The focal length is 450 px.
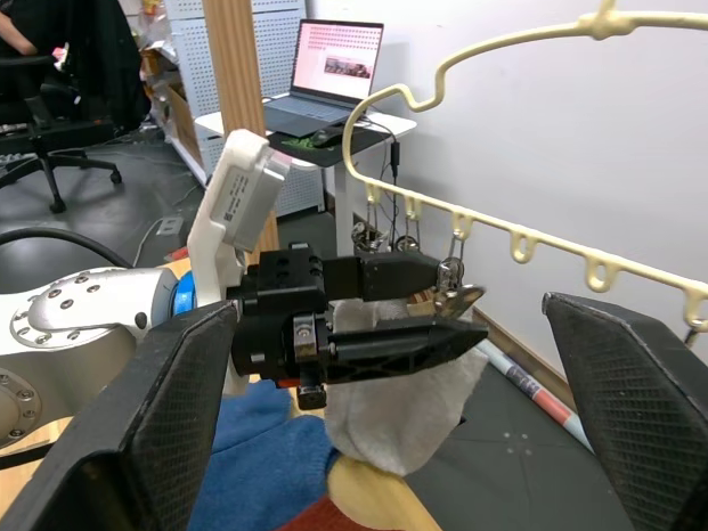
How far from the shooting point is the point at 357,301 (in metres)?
0.239

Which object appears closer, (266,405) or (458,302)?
(458,302)

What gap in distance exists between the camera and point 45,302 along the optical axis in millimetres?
199

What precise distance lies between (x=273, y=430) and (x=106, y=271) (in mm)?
238

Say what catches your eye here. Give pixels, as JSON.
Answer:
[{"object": "laptop", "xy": [333, 78]}, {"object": "light grey sock", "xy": [393, 419]}]

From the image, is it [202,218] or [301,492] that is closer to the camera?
[202,218]

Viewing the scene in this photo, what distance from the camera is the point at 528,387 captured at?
1.198 m

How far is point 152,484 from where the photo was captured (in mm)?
63

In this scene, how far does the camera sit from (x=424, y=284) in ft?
0.740

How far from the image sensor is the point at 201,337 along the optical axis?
0.274 ft

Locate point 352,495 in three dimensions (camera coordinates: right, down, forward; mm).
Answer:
(-1, 184, 357)

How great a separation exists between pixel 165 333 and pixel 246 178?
9.6cm

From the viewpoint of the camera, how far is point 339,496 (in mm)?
356

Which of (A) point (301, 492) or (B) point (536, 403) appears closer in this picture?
(A) point (301, 492)

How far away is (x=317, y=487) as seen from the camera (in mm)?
353

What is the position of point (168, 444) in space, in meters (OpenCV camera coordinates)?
(-0.028, 0.027, 0.068)

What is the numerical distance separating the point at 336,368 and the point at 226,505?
22.6 cm
